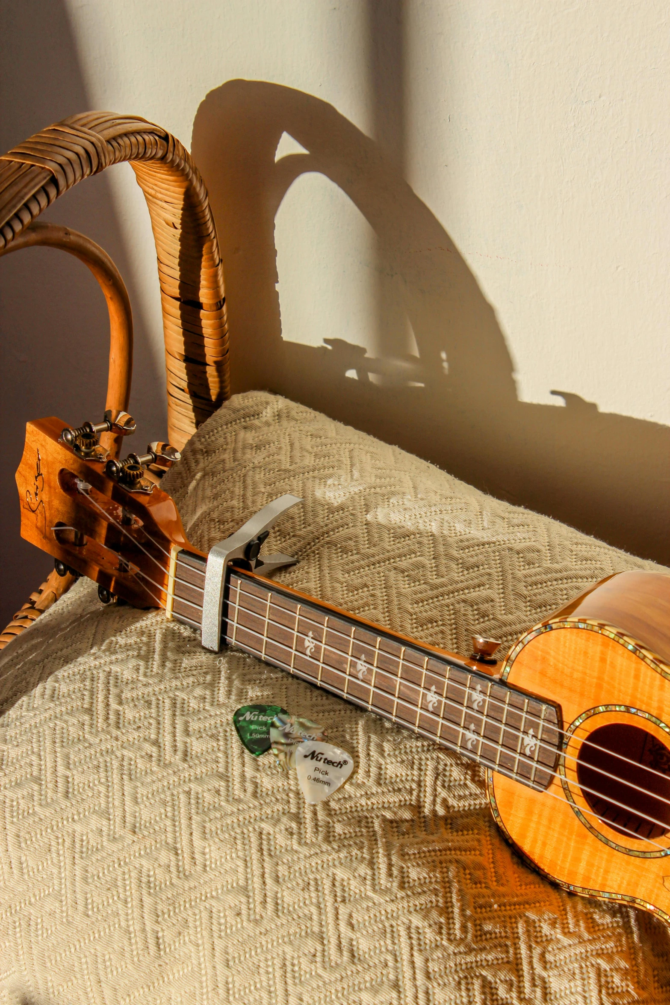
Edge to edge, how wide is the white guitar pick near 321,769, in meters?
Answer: Roughly 0.027 meters.
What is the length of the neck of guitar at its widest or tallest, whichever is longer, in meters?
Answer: Looks like 0.211 meters.
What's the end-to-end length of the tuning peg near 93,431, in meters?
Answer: Roughly 0.039 meters.
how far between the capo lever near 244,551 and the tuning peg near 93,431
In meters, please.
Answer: 0.109 meters
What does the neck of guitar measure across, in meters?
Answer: roughly 0.039 meters
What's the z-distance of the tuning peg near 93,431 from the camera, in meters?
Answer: Around 0.508 meters.
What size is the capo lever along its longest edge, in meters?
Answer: Estimated 0.090 meters.
